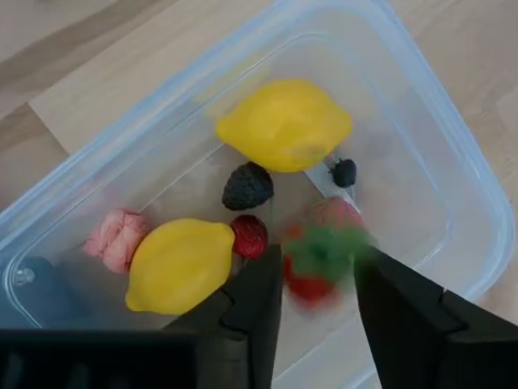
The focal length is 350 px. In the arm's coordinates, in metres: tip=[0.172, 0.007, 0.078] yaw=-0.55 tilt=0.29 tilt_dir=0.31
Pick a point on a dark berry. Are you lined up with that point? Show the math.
Dark berry: pixel (248, 189)
Where the gripper would land: (265, 211)
Gap right in the picture ≈ -0.012 m
Gap up in the picture ≈ 0.015 m
Picture right, in the arm's axes = (cos(yaw), sin(yaw)) = (cos(-0.55), sin(-0.55)) = (0.853, -0.523)
Picture up, in the arm's axes = (-sin(yaw), cos(yaw)) = (0.523, 0.853)
Move = gap right × picture right + gap up × picture up = -0.012 × (0.853, -0.523) + 0.015 × (0.523, 0.853) = (-0.002, 0.019) m
Goal = tip + move = (0.172, 0.007) + (-0.002, 0.019) = (0.170, 0.026) m
Length of the move = √((-0.002)² + 0.019²) = 0.019 m
Lined up (within 0.02 m)? 0.019 < 0.02, so yes
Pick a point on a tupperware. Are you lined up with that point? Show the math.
Tupperware: pixel (458, 205)
Where the gripper would land: (265, 211)
Gap right in the picture ≈ 0.124 m
Gap up in the picture ≈ -0.001 m
Picture right, in the arm's axes = (cos(yaw), sin(yaw)) = (cos(-0.55), sin(-0.55)) = (0.853, -0.523)
Picture up, in the arm's axes = (-sin(yaw), cos(yaw)) = (0.523, 0.853)
Move = gap right × picture right + gap up × picture up = 0.124 × (0.853, -0.523) + (-0.001) × (0.523, 0.853) = (0.105, -0.066) m
Goal = tip + move = (0.172, 0.007) + (0.105, -0.066) = (0.277, -0.059) m
Length of the move = √(0.105² + (-0.066)²) = 0.124 m
Lined up (within 0.02 m)? 0.124 ≥ 0.02, so no
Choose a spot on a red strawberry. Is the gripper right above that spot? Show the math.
Red strawberry: pixel (248, 227)
Where the gripper would land: (265, 211)
Gap right in the picture ≈ -0.011 m
Gap up in the picture ≈ -0.005 m
Picture right, in the arm's axes = (cos(yaw), sin(yaw)) = (cos(-0.55), sin(-0.55)) = (0.853, -0.523)
Picture up, in the arm's axes = (-sin(yaw), cos(yaw)) = (0.523, 0.853)
Move = gap right × picture right + gap up × picture up = -0.011 × (0.853, -0.523) + (-0.005) × (0.523, 0.853) = (-0.012, 0.001) m
Goal = tip + move = (0.172, 0.007) + (-0.012, 0.001) = (0.160, 0.008) m
Length of the move = √((-0.012)² + 0.001²) = 0.012 m
Lined up (within 0.02 m)? 0.012 < 0.02, so yes
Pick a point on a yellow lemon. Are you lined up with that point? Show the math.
Yellow lemon: pixel (287, 125)
Where the gripper would land: (265, 211)
Gap right in the picture ≈ 0.004 m
Gap up in the picture ≈ 0.045 m
Picture right, in the arm's axes = (cos(yaw), sin(yaw)) = (cos(-0.55), sin(-0.55)) = (0.853, -0.523)
Picture up, in the arm's axes = (-sin(yaw), cos(yaw)) = (0.523, 0.853)
Move = gap right × picture right + gap up × picture up = 0.004 × (0.853, -0.523) + 0.045 × (0.523, 0.853) = (0.027, 0.036) m
Goal = tip + move = (0.172, 0.007) + (0.027, 0.036) = (0.199, 0.043) m
Length of the move = √(0.027² + 0.036²) = 0.045 m
Lined up (within 0.02 m)? 0.045 ≥ 0.02, so no
